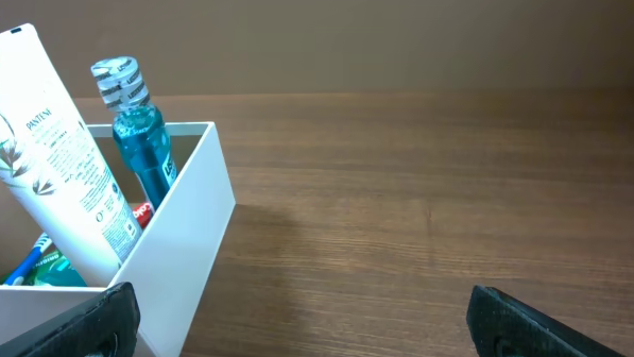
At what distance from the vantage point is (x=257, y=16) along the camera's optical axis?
0.548 metres

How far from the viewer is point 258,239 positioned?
0.340 metres

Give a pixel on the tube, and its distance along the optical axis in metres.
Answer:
(55, 159), 0.189 metres

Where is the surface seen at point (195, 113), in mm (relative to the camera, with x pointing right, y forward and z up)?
(-205, 579, 111)

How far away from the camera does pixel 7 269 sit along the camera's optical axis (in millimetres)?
304

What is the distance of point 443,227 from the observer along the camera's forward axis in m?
0.339

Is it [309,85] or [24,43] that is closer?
[24,43]

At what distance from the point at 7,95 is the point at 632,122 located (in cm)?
66.1

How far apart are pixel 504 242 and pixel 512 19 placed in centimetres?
37.5

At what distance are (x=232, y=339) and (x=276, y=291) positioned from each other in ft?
0.167

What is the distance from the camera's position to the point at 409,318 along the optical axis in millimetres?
266

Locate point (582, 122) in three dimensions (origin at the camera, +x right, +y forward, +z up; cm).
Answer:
(37.2, 48.2, 7.8)

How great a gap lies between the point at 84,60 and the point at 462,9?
25.92 inches

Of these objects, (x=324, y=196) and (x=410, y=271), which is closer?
(x=410, y=271)

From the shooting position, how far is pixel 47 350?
0.201ft

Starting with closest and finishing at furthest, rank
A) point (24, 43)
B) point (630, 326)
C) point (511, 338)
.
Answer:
point (511, 338), point (24, 43), point (630, 326)

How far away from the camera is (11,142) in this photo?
169mm

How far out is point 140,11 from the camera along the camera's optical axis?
0.561 meters
